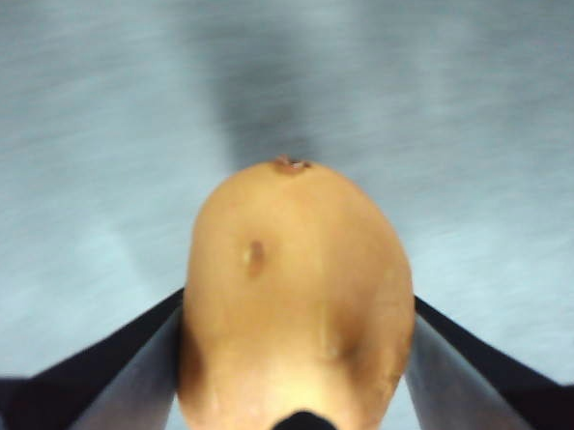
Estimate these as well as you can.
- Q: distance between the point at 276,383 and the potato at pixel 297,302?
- 1.5 cm.
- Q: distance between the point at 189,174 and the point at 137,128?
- 2.6 cm.
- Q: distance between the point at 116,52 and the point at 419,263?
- 13.6 cm.
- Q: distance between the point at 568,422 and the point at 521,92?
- 11.0 cm.
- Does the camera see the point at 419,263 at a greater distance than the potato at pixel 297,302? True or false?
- True.
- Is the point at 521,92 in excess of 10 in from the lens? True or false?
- False.
